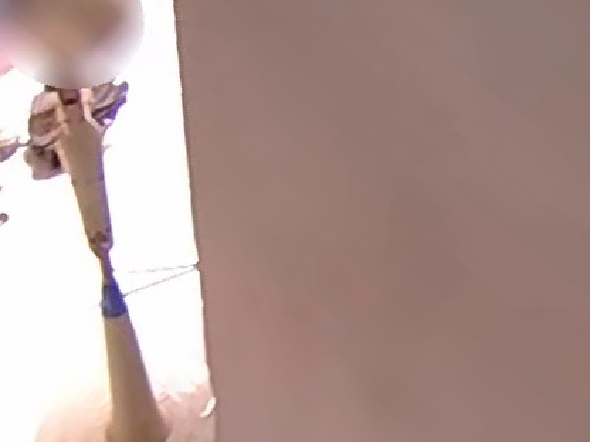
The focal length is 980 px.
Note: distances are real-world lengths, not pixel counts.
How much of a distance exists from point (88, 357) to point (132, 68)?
33.04 inches

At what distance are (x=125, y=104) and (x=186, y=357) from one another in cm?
76.3

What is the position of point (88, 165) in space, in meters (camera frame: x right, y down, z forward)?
(-0.295, -0.080, 1.373)

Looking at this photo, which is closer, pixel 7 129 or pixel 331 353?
pixel 331 353

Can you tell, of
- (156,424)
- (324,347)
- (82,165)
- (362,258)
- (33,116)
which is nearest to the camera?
(362,258)

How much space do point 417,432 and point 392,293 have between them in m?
0.237

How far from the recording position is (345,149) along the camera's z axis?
0.940m

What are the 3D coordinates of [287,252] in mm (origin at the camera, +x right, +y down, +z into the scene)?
(-9, 35, 1099)

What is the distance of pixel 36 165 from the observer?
246.4cm

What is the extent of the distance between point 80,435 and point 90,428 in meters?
0.024

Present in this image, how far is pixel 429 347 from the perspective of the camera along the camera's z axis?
3.746 feet

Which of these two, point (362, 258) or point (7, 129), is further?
point (7, 129)

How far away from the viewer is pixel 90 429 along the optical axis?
1.822 meters

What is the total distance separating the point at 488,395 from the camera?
1164 millimetres

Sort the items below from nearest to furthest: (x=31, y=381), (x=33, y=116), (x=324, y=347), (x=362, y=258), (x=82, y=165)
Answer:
(x=362, y=258), (x=324, y=347), (x=82, y=165), (x=31, y=381), (x=33, y=116)

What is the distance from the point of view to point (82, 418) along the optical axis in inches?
72.50

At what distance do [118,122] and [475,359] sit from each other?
5.549ft

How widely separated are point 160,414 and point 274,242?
75.6cm

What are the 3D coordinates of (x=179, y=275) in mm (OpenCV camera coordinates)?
(-262, 124, 2209)

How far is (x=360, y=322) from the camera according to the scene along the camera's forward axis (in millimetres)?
1126

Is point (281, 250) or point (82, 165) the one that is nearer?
point (281, 250)

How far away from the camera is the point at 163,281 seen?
220.8 centimetres

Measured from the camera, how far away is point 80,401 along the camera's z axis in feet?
6.237
